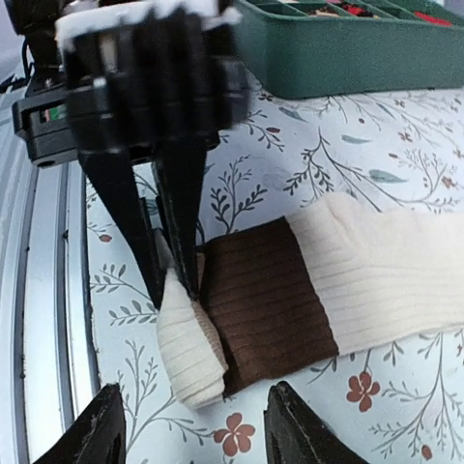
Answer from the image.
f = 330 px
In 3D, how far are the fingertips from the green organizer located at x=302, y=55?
Around 0.259 metres.

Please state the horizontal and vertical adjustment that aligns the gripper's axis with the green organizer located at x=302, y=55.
Right 0.092 metres; up 0.117 metres.

